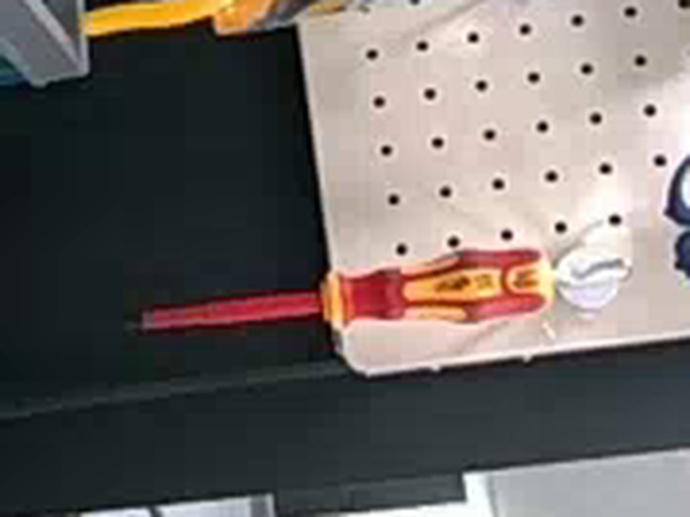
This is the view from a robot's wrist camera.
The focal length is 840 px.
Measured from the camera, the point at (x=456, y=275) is 38 centimeters away.
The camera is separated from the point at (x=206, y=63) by 55 centimeters.
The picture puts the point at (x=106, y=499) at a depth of 50 centimeters.
